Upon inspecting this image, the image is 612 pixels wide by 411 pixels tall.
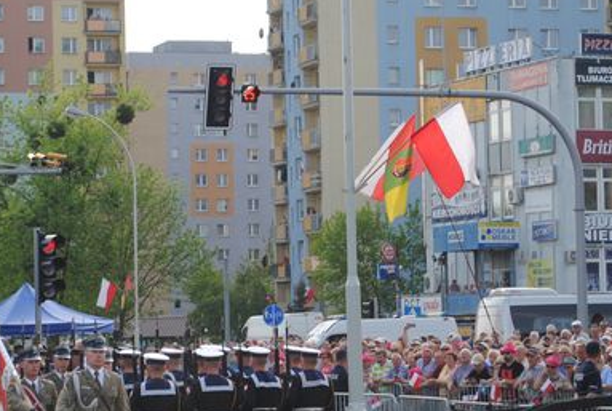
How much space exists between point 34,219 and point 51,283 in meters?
41.9

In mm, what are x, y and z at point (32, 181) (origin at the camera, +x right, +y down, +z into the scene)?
(-10637, -935, 72721)

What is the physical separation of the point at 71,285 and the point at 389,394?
4543cm

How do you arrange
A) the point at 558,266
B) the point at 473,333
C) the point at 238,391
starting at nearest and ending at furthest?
the point at 238,391 < the point at 473,333 < the point at 558,266

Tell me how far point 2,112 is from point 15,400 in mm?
59867

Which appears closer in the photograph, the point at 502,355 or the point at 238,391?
the point at 238,391

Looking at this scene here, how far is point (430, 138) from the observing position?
3182cm

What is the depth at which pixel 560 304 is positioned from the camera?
48041 mm

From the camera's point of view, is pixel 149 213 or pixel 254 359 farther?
pixel 149 213

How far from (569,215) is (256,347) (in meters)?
52.3

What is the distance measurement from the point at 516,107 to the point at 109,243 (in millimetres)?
17381

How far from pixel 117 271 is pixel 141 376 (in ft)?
173

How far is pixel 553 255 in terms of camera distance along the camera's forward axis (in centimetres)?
7464

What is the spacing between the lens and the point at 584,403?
19921 mm

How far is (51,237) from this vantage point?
30.7m

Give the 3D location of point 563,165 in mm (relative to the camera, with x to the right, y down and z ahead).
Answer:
(10065, -1561, 73749)

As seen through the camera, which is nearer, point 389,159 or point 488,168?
point 389,159

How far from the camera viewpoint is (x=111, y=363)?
20206mm

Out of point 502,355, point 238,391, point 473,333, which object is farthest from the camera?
point 473,333

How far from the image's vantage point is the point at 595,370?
2252cm

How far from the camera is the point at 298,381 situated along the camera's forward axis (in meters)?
22.0

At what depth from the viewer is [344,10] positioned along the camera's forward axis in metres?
22.2

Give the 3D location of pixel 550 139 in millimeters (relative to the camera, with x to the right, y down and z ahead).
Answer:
(9556, -2560, 73683)
